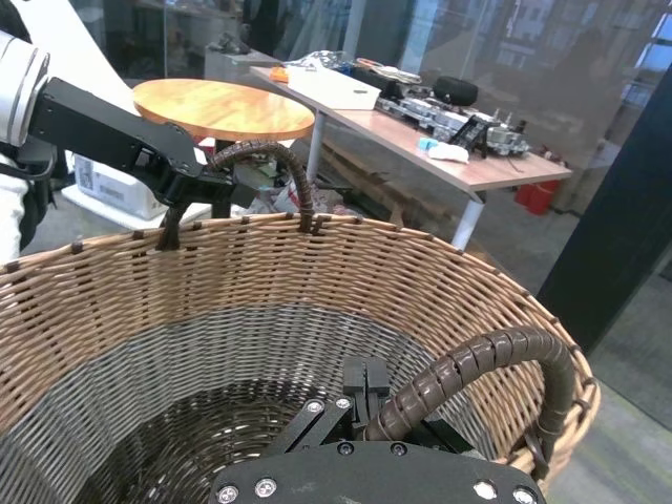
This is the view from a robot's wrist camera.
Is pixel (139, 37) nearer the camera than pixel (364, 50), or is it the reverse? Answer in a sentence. Comparing pixel (139, 37) and pixel (364, 50), the smaller distance from the camera belongs to pixel (364, 50).
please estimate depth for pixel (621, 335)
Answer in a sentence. By my estimate, pixel (621, 335) is 198.0 centimeters from the camera.
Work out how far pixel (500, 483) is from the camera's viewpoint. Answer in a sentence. Pixel (500, 483) appears at a camera distance of 10.8 centimeters.
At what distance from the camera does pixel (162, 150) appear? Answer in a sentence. The camera is separated from pixel (162, 150) by 26.0 centimeters.
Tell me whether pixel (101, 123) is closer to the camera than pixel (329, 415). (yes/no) No.
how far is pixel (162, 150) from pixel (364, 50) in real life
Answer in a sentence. The distance from pixel (364, 50) to pixel (162, 150) is 242.3 centimeters.
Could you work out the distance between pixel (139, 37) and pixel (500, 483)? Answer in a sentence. As the crow flies, pixel (139, 37) to pixel (500, 483) is 384.8 centimeters.
